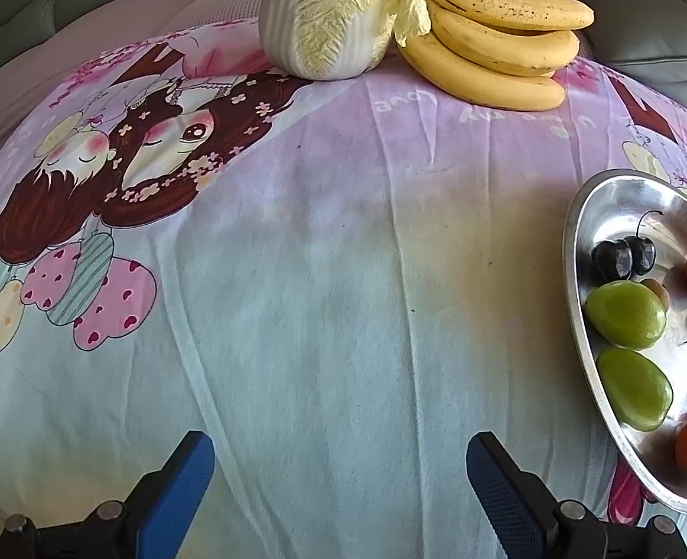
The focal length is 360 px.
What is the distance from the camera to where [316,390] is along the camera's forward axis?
0.540 feet

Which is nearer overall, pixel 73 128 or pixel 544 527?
pixel 544 527

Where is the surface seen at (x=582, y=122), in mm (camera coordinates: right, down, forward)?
(220, -158, 264)

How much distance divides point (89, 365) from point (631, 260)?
0.340 meters

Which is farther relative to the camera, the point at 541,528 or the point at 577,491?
the point at 577,491

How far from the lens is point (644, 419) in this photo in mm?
126

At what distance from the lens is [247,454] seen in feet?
0.492

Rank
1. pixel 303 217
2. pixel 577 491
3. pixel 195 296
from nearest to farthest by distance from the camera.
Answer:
1. pixel 577 491
2. pixel 195 296
3. pixel 303 217

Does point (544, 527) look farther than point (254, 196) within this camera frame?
No

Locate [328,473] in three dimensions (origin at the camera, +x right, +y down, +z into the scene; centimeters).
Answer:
(-0.7, 8.6, 14.5)

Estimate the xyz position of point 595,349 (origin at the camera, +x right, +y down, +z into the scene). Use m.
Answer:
(0.142, 0.033, 0.165)

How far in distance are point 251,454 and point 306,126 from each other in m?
0.221

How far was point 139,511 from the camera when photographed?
6.1cm

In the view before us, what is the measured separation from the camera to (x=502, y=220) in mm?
209

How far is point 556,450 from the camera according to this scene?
0.141 metres

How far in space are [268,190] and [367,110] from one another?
0.339 feet

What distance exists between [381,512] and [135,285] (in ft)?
0.618

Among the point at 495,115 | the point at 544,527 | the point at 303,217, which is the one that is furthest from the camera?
the point at 495,115

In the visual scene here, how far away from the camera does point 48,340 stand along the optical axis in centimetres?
18.3

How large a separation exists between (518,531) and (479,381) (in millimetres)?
101

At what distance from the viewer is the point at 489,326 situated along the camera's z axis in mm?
176

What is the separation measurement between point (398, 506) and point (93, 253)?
25.0cm

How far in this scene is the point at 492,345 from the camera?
0.171 metres
